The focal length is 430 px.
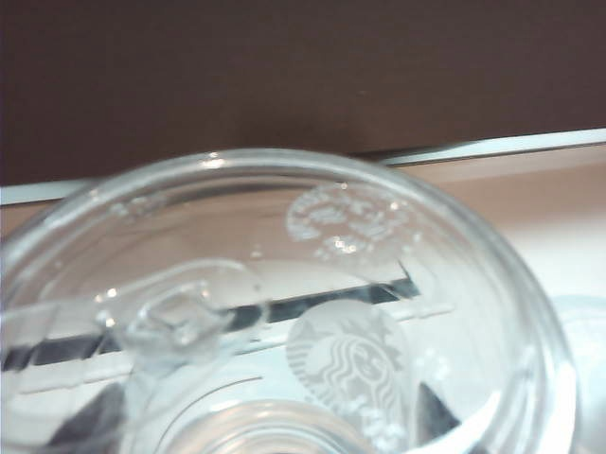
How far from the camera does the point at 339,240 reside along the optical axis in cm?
27.9

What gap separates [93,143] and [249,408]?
197 millimetres

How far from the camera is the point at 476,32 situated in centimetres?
30.1

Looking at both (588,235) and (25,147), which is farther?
(588,235)

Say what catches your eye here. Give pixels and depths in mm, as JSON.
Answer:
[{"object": "coffee cup", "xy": [284, 284], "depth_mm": 251}]

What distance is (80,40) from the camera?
0.242m

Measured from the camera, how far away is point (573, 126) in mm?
381

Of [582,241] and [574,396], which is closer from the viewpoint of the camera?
[574,396]

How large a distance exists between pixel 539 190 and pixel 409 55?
15.3 cm

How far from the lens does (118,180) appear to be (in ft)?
0.969

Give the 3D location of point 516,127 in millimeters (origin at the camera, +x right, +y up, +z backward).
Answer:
(173, 85, -364)

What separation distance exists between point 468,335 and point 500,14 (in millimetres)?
221

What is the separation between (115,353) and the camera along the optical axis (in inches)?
8.33

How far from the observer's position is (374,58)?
0.962 ft

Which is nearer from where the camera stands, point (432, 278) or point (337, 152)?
point (432, 278)

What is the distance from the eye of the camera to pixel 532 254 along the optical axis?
280 millimetres

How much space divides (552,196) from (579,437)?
0.209 meters

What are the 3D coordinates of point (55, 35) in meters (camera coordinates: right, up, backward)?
(-0.141, 0.106, -0.237)
